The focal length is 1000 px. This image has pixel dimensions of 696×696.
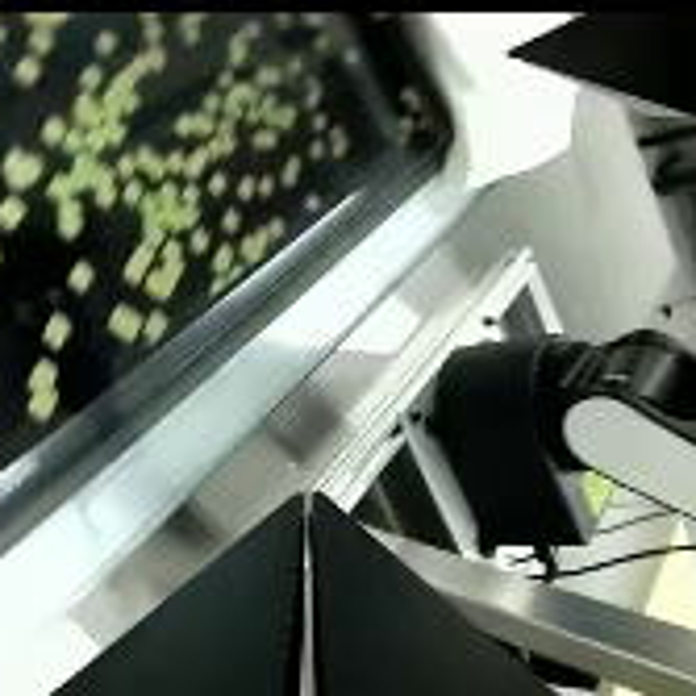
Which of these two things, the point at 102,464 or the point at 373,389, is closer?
the point at 102,464

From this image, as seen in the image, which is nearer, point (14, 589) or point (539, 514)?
point (14, 589)

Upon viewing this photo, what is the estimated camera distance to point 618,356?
598mm

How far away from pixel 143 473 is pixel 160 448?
0.68 inches

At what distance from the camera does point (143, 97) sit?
51.6 cm

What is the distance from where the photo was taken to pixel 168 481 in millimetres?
490

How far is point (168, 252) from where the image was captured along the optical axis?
1.692 ft

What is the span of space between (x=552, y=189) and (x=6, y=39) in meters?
0.566

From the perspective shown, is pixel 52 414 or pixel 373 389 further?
pixel 373 389

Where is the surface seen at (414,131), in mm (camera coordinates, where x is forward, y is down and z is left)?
(724, -155, -47)

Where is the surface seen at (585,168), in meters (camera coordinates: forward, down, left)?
(0.976, -0.172, -0.227)

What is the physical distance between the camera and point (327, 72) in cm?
64.9

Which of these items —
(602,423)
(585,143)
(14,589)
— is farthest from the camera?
(585,143)

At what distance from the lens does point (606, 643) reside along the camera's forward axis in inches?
14.54

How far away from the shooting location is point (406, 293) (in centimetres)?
68.6

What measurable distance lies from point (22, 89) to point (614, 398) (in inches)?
13.88

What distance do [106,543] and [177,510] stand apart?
0.049m

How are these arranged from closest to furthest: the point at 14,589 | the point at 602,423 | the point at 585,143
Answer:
the point at 14,589 < the point at 602,423 < the point at 585,143

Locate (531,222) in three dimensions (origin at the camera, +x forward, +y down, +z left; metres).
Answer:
(0.863, -0.106, -0.156)

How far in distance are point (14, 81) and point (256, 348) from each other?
189 millimetres

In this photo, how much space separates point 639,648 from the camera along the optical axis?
0.364m

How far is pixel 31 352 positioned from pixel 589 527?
376mm

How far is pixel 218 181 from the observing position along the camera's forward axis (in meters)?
0.553
